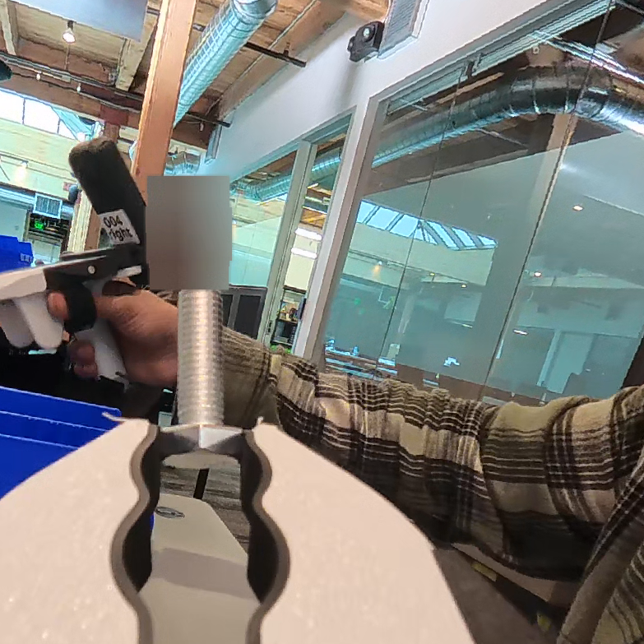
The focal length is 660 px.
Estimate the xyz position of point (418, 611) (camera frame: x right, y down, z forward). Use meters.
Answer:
(0.012, 0.037, 0.080)

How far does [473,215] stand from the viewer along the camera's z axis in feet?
13.414

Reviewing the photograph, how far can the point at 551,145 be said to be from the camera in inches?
150.12

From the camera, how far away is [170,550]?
58.1 cm

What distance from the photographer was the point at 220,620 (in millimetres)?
460

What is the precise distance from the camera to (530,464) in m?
0.516

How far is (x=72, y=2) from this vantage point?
4133 millimetres

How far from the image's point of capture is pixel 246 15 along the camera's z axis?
13.985ft

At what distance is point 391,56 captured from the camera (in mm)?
4469

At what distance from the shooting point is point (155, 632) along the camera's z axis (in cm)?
41.4
